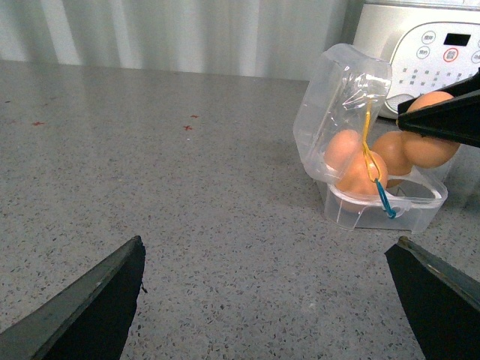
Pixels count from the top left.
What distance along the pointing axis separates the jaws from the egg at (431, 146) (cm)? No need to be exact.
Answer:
14 centimeters
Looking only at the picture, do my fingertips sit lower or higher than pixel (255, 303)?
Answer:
higher
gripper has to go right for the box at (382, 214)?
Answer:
yes
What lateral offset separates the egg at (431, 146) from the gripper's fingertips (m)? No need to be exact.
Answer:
0.14 meters to the right
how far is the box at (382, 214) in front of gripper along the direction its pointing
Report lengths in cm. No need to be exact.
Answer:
13 centimeters
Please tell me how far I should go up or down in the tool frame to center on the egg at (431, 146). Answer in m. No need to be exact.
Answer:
0.02 meters down
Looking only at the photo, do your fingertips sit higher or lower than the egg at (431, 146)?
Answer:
lower
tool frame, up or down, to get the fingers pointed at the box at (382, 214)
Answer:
down
